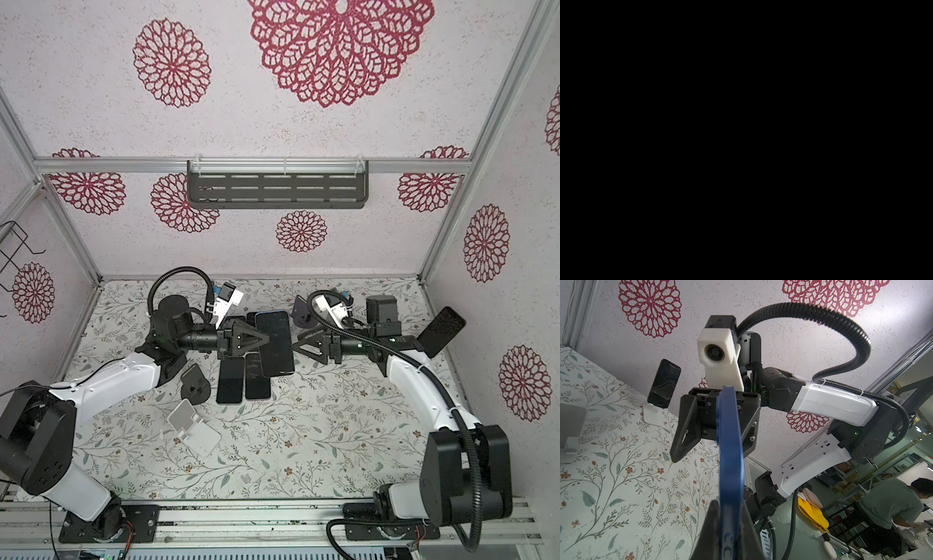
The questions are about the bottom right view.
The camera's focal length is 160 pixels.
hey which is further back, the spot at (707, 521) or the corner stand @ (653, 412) corner stand @ (653, 412)
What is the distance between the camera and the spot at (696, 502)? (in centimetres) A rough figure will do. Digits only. 41
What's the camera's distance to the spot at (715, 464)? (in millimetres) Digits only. 579
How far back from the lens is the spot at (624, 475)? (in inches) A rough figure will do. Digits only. 13
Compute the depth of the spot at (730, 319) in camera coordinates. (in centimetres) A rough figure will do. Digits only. 15
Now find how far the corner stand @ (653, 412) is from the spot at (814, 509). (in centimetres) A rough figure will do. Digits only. 87
